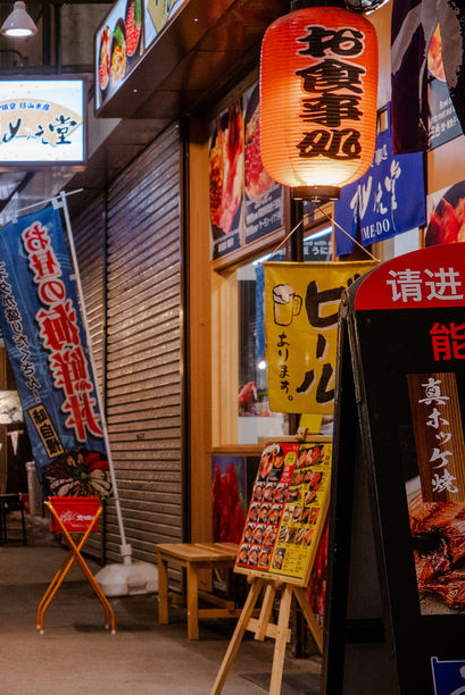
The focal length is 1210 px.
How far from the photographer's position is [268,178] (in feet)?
32.0

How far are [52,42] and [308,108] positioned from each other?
1185 cm

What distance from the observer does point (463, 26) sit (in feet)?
17.7

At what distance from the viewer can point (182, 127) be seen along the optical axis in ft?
38.9

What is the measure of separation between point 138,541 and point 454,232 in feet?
26.4

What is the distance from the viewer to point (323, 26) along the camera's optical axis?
6518mm

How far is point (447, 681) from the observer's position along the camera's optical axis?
11.2 feet

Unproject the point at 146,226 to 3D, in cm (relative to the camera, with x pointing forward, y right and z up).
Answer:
(1357, -97, 136)

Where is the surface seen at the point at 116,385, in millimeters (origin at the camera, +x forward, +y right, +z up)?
(15328, -1467, -480)

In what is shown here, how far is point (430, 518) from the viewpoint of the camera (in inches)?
141

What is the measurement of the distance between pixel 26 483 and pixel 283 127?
19.9 m

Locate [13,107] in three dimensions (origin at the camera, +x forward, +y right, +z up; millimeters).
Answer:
(13262, -2427, 2658)

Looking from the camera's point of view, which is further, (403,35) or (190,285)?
(190,285)

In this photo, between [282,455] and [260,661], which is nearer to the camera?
[282,455]

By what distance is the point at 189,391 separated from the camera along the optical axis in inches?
462

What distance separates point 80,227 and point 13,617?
25.9 feet

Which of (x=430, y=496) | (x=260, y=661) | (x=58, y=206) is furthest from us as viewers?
(x=58, y=206)

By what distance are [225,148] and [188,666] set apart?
15.8ft

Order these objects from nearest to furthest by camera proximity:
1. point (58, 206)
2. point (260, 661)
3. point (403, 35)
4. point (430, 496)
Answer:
point (430, 496) < point (403, 35) < point (260, 661) < point (58, 206)

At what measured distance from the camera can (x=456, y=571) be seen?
354 centimetres

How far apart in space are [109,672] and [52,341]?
12.9 ft

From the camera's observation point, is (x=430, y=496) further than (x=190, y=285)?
No

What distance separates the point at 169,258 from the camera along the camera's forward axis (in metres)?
12.4
